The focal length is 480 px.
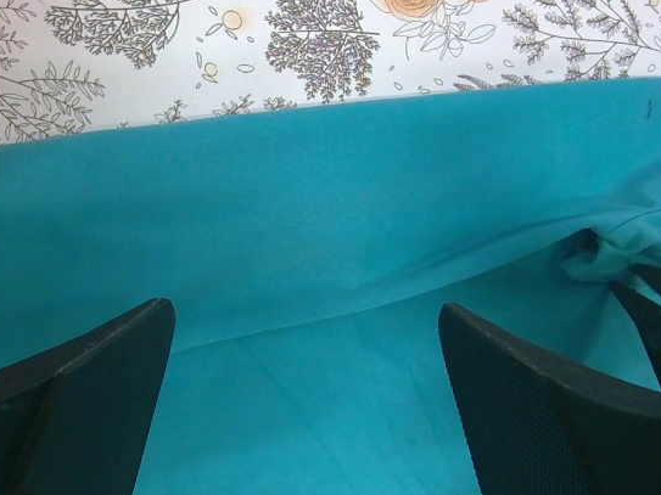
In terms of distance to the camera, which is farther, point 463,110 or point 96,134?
point 463,110

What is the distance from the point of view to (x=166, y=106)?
0.214 meters

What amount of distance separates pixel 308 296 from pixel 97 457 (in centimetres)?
14.7

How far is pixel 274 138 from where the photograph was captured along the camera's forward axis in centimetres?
22.6

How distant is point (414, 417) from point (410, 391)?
0.052ft

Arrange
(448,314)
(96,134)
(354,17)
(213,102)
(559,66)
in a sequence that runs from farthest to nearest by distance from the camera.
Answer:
(559,66) → (354,17) → (213,102) → (96,134) → (448,314)

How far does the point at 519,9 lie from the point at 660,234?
151mm

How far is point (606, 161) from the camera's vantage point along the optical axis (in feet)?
0.977

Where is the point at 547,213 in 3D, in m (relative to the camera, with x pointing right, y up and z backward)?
(0.126, 0.020, -0.283)

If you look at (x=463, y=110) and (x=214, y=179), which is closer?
(x=214, y=179)

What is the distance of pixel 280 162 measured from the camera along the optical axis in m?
0.228

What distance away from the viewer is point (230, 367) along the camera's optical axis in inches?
9.05

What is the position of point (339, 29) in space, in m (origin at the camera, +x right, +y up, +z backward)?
(0.004, 0.109, -0.241)

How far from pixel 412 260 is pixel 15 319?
0.188 meters

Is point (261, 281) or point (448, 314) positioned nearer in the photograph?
point (448, 314)

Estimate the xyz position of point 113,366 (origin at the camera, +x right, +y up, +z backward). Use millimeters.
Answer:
(-49, -27, -104)

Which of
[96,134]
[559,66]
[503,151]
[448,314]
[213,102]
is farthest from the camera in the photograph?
[559,66]

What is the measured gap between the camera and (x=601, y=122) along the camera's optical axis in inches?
11.55

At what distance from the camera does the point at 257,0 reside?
0.741ft

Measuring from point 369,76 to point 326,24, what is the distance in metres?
0.033

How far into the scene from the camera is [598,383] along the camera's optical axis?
8.5cm

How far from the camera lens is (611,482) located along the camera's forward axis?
0.066m

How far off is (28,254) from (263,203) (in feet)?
0.339
